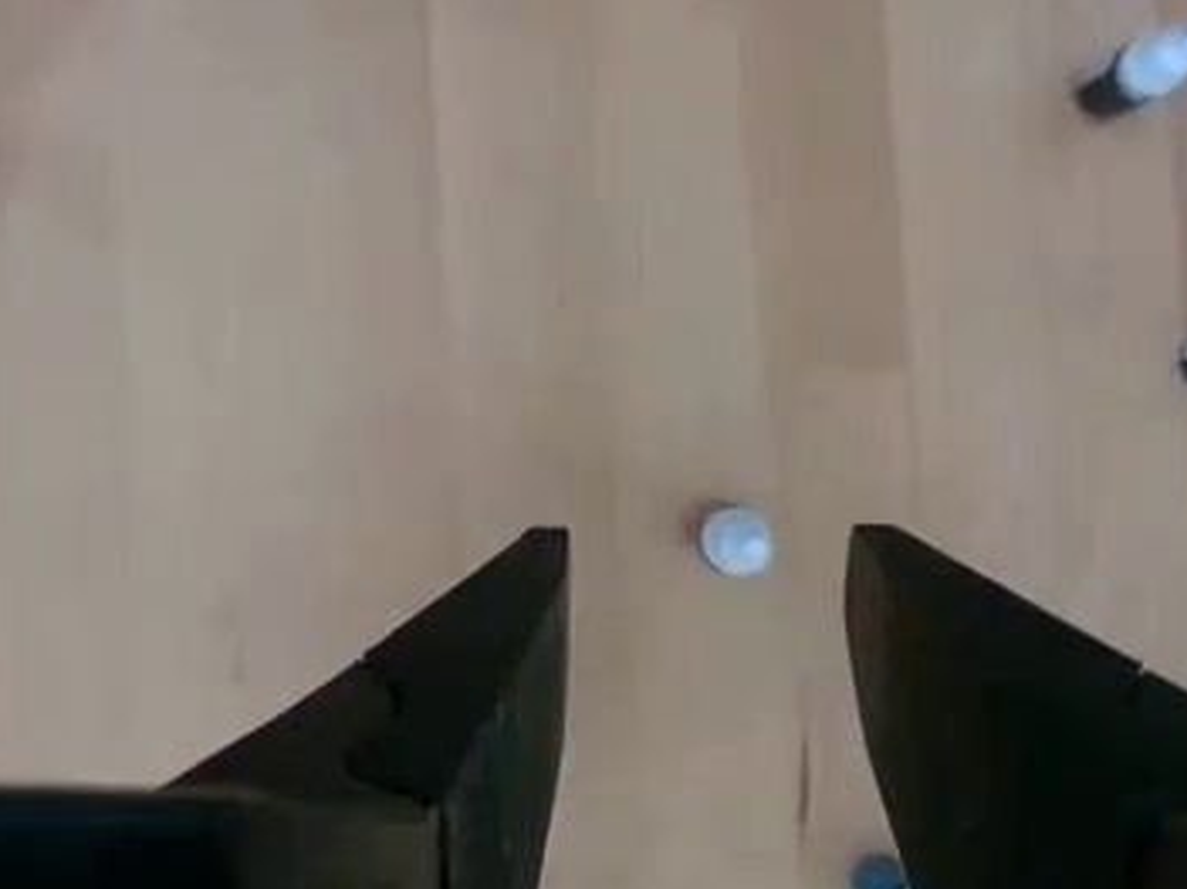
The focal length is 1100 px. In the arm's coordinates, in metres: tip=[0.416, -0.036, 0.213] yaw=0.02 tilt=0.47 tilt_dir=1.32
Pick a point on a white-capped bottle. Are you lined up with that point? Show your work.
White-capped bottle: at (738, 542)
Spot straight below the gripper: (522, 527)
Gap right in the picture ~ 0.057 m
Gap up in the picture ~ -0.003 m
Picture right, in the arm's axes = (cos(yaw), sin(yaw)) = (cos(0.02), sin(0.02)) = (1.000, 0.020)
Picture up, in the arm's axes = (-sin(yaw), cos(yaw)) = (-0.020, 1.000)
Move = gap right * picture right + gap up * picture up = 0.057 * (1.000, 0.020) + (-0.003) * (-0.020, 1.000) = (0.057, -0.002) m
Target = tip + move = (0.416, -0.036) + (0.057, -0.002) = (0.473, -0.038) m
Distance to move = sqrt(0.057**2 + (-0.002)**2) = 0.057 m
Lined up (within 0.02 m)? 0.057 >= 0.02, so no
